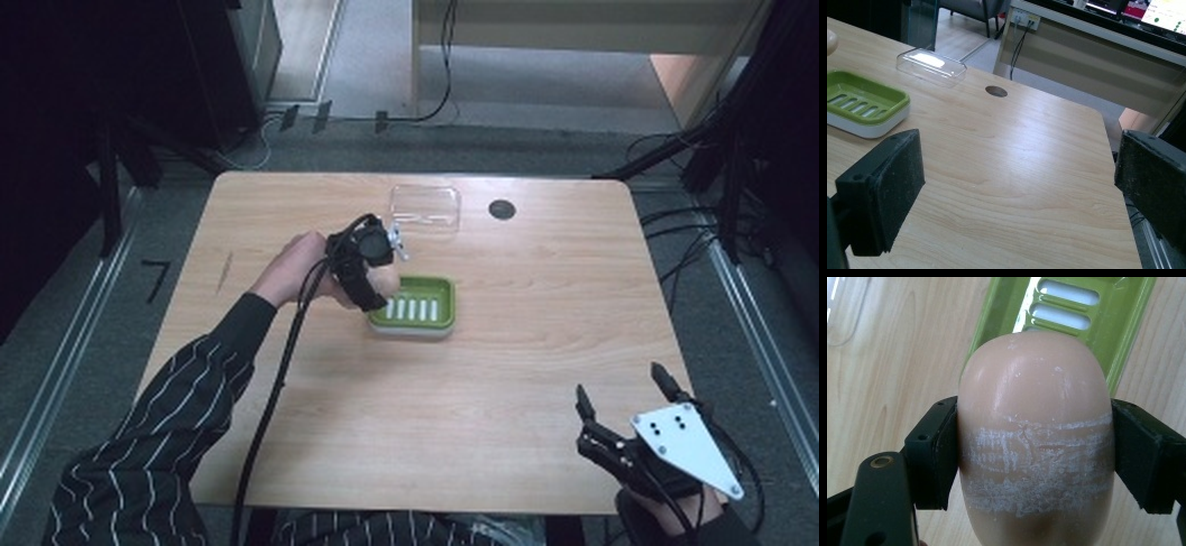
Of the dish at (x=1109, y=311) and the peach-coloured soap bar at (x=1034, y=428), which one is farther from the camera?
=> The farther one is the dish.
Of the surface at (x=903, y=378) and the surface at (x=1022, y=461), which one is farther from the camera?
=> The farther one is the surface at (x=903, y=378).
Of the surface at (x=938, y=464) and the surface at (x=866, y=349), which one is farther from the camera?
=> The farther one is the surface at (x=866, y=349).
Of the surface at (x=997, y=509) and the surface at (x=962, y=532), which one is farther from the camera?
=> The farther one is the surface at (x=962, y=532).
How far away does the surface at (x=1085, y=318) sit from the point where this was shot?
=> The depth is 16.4 centimeters.
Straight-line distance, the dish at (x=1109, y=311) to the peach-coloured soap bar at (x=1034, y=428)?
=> roughly 13.0 centimeters
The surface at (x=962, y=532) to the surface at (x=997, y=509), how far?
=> My estimate is 14.5 centimeters.
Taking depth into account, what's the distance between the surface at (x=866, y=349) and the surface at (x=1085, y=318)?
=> Approximately 17.8 centimeters.
